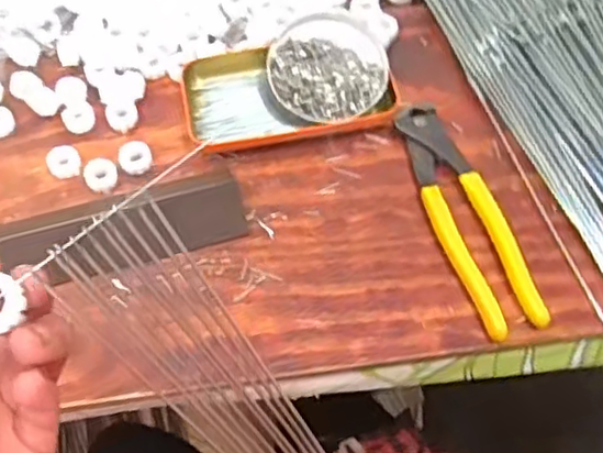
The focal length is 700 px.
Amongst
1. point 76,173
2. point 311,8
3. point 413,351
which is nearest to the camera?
point 413,351

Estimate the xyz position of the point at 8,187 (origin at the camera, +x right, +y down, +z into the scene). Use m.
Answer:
(-0.205, -0.028, 0.474)

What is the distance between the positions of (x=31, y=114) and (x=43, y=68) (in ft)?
0.140

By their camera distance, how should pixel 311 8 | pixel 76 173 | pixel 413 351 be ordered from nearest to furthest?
pixel 413 351 → pixel 76 173 → pixel 311 8

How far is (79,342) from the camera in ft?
1.371

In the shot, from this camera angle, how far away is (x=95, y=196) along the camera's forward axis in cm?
47.4

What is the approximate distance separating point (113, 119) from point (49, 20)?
0.096m

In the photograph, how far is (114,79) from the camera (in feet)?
1.667

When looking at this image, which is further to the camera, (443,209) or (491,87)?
(491,87)

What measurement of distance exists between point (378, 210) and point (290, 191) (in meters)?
0.060

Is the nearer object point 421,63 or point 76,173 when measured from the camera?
point 76,173

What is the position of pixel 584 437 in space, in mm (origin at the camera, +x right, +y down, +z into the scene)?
(430, 323, 1133)

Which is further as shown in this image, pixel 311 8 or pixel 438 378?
pixel 311 8

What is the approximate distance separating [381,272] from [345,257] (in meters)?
0.024

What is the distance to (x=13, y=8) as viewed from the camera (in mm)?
528

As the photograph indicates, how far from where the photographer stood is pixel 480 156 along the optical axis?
0.505 m

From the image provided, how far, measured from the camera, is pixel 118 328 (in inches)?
16.82

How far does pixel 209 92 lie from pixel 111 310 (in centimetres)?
17.7

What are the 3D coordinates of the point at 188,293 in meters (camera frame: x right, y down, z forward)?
(-0.072, 0.042, 0.443)

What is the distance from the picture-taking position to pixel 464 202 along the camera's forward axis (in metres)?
0.481

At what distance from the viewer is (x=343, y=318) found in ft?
1.448

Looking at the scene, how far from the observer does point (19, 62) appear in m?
0.517

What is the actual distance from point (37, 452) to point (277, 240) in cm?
23.0
